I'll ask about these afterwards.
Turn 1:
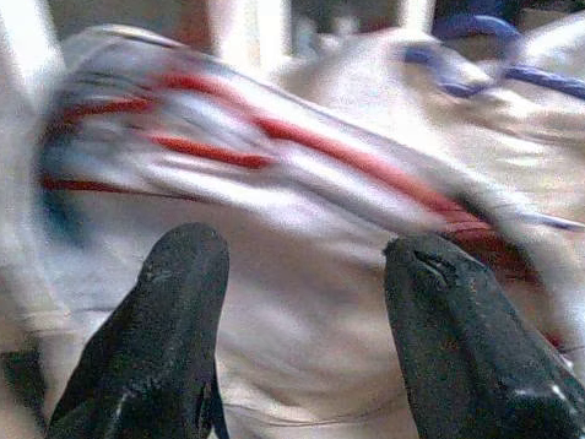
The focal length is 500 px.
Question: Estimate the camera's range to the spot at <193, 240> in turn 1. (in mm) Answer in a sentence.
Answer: In camera coordinates, the spot at <193, 240> in turn 1 has a depth of 90 mm.

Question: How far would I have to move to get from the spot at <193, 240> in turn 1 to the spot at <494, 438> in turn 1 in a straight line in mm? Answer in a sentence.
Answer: The vector from the spot at <193, 240> in turn 1 to the spot at <494, 438> in turn 1 has a length of 56 mm.

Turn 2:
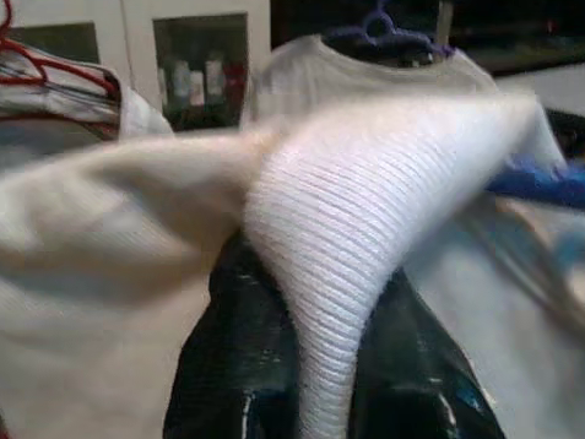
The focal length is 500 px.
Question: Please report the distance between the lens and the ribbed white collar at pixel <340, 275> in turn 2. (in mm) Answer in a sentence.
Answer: The ribbed white collar at pixel <340, 275> in turn 2 has a depth from the camera of 62 mm.

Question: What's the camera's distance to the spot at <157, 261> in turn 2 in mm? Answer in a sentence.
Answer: The camera depth at the spot at <157, 261> in turn 2 is 101 mm.

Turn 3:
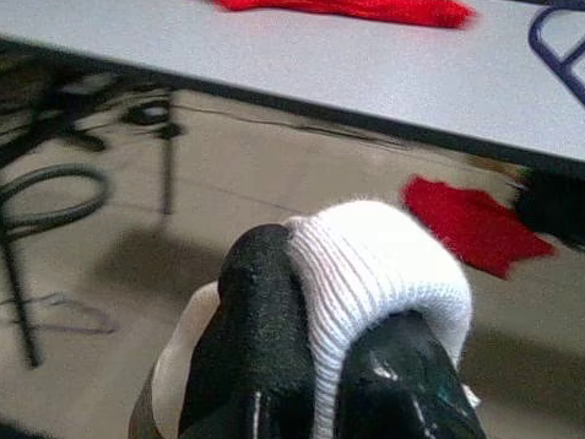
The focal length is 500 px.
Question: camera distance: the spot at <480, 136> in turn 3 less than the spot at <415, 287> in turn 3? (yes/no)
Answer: No.

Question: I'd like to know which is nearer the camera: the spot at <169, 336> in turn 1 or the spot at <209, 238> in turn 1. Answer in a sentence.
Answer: When the spot at <169, 336> in turn 1 and the spot at <209, 238> in turn 1 are compared by distance to the camera, the closer is the spot at <169, 336> in turn 1.

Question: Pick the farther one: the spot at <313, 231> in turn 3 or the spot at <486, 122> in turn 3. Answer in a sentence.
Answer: Between the spot at <313, 231> in turn 3 and the spot at <486, 122> in turn 3, the more distant from the lens is the spot at <486, 122> in turn 3.

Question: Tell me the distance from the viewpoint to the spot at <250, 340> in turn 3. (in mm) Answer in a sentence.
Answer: Looking through the camera, the spot at <250, 340> in turn 3 is about 60 mm away.

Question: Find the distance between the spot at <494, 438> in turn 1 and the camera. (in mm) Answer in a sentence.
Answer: The camera is separated from the spot at <494, 438> in turn 1 by 63 mm.

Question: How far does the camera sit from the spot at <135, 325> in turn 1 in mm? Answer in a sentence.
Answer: The z-distance from the camera to the spot at <135, 325> in turn 1 is 68 mm.

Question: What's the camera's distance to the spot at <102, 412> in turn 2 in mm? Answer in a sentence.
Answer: Seen from the camera, the spot at <102, 412> in turn 2 lies at a depth of 106 mm.

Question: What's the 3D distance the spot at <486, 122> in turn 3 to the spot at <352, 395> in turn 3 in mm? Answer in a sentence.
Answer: Measured point to point, the spot at <486, 122> in turn 3 and the spot at <352, 395> in turn 3 are 465 mm apart.

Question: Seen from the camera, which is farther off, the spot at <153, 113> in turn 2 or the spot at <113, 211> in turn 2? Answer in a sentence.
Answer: Ranking the spot at <153, 113> in turn 2 and the spot at <113, 211> in turn 2 by depth, the farther comes out as the spot at <153, 113> in turn 2.

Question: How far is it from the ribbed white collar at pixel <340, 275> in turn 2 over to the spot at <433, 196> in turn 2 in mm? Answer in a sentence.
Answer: The Euclidean distance from the ribbed white collar at pixel <340, 275> in turn 2 to the spot at <433, 196> in turn 2 measures 19 mm.

